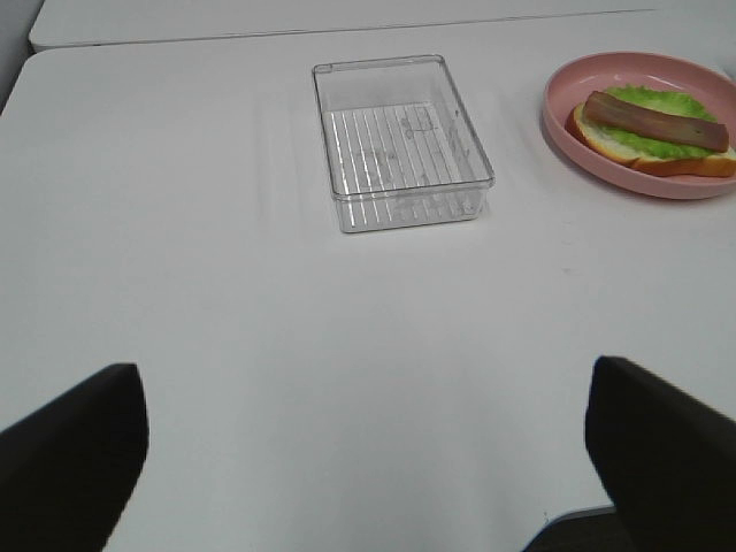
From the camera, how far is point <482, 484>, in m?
0.347 metres.

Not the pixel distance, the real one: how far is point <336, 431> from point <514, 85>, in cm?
43.3 centimetres.

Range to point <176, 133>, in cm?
56.7 centimetres.

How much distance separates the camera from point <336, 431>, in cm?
36.8 centimetres.

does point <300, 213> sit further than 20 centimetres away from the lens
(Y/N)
Y.

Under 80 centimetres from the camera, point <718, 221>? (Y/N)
Y.

